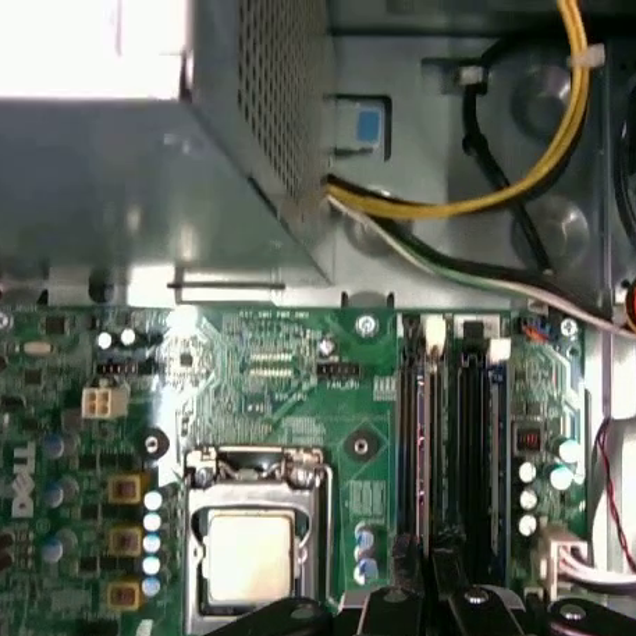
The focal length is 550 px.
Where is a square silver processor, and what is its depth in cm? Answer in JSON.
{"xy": [248, 543], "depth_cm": 19.1}
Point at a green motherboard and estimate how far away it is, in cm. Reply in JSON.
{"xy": [137, 448], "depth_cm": 19.7}
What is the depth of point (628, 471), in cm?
21.1
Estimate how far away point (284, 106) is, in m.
0.11
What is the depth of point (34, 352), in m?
0.20
